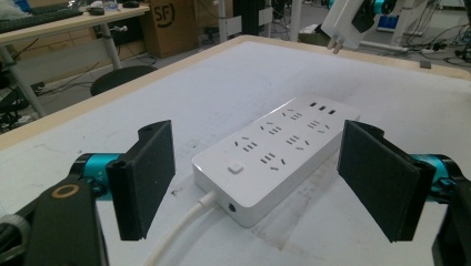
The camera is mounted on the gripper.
Do you know how wide the power strip is in m? A rough figure will do.
About 0.1 metres

Is the brown cardboard box located at x=169, y=22 farther from the camera than the power strip, or is it the other way around?
The brown cardboard box

